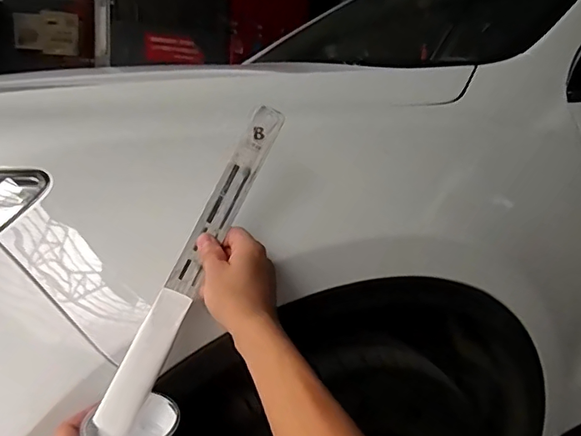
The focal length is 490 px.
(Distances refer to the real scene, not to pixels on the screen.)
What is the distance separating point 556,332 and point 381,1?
5.131ft

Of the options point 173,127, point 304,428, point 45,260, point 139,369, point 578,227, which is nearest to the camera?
point 304,428

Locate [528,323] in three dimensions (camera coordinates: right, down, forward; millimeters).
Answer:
(386, 171, 807)

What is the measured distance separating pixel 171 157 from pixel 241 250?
31.2 cm

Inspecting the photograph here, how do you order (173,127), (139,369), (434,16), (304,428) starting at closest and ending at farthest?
(304,428)
(139,369)
(173,127)
(434,16)

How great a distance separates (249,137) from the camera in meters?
0.494

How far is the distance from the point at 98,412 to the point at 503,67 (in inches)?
30.77

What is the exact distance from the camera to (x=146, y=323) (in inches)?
18.80

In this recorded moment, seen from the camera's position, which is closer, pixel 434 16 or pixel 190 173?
pixel 190 173

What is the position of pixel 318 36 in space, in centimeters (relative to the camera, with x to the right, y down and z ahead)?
(11.8, -79.0, 212.0)

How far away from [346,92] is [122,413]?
52.5 centimetres

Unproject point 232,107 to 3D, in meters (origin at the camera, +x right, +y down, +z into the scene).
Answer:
(-0.084, -0.159, 0.701)

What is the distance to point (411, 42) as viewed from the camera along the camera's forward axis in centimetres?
156.4

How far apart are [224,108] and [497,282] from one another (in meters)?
0.477

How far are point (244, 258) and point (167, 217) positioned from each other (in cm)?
31.5

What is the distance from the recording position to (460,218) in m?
0.851

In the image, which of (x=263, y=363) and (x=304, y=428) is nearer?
(x=304, y=428)

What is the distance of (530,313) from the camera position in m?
0.816

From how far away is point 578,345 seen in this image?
3.012ft

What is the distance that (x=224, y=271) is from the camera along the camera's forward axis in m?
0.438

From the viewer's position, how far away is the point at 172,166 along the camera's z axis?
712 millimetres

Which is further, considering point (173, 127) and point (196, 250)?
point (173, 127)

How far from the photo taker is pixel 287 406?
362 mm
